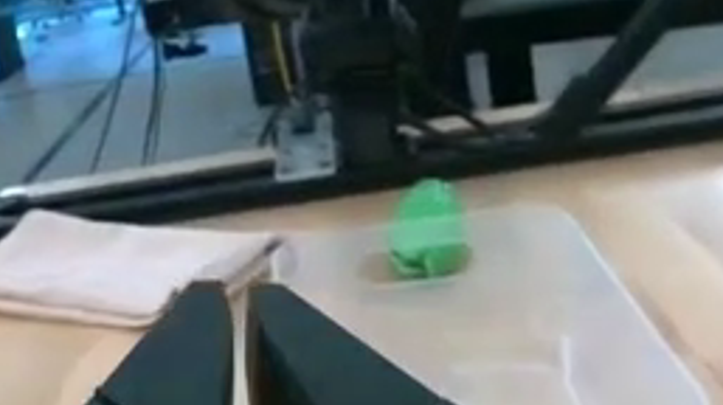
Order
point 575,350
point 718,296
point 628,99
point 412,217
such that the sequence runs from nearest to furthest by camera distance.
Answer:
point 575,350 → point 718,296 → point 412,217 → point 628,99

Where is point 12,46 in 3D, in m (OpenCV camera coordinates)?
(-2.106, -0.950, 5.215)

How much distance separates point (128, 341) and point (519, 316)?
0.233 metres

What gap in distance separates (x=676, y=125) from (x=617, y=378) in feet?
1.221

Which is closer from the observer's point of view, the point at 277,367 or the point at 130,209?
the point at 277,367

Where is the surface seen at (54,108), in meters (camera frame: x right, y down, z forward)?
(-1.721, -0.531, 4.901)

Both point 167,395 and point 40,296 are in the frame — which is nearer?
point 167,395

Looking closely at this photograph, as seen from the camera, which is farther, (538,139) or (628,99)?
(628,99)

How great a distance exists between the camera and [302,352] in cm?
8.7

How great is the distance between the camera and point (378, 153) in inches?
30.08

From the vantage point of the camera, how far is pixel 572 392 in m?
0.461

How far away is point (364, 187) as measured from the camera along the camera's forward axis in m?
0.756

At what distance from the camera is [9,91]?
531.5 centimetres

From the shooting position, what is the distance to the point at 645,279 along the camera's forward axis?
0.563 metres

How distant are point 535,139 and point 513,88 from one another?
41.0cm

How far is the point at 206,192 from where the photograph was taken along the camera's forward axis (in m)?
0.764

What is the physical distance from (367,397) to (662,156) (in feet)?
2.320

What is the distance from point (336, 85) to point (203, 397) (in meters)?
0.681

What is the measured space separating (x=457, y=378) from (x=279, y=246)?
0.198m

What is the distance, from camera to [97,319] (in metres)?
0.587

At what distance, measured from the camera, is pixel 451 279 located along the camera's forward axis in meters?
0.576

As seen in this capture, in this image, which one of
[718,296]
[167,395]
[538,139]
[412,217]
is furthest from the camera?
[538,139]

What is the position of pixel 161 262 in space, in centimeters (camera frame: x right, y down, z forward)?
(-14.2, 4.3, 63.6)
